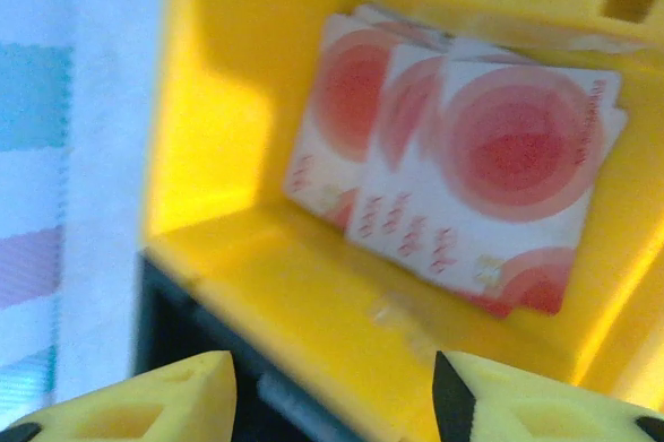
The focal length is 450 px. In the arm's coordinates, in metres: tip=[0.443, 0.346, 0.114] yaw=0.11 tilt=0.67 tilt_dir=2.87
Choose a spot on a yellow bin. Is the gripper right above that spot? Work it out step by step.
Yellow bin: at (351, 325)
Going straight down, the gripper lands at: (483, 252)
Error right in the picture ≈ -0.026 m
Error up in the picture ≈ -0.017 m
Picture right, in the arm's axes = (cos(yaw), sin(yaw)) = (cos(0.11), sin(0.11)) = (0.994, 0.110)
Picture up, in the arm's axes = (-sin(yaw), cos(yaw)) = (-0.110, 0.994)
Move = error right × picture right + error up × picture up = -0.026 × (0.994, 0.110) + (-0.017) × (-0.110, 0.994) = (-0.024, -0.020) m
Goal = tip + move = (0.443, 0.346) + (-0.024, -0.020) = (0.419, 0.326) m
Length of the move = √((-0.024)² + (-0.020)²) = 0.031 m
Lined up (within 0.02 m)? 0.031 ≥ 0.02, so no
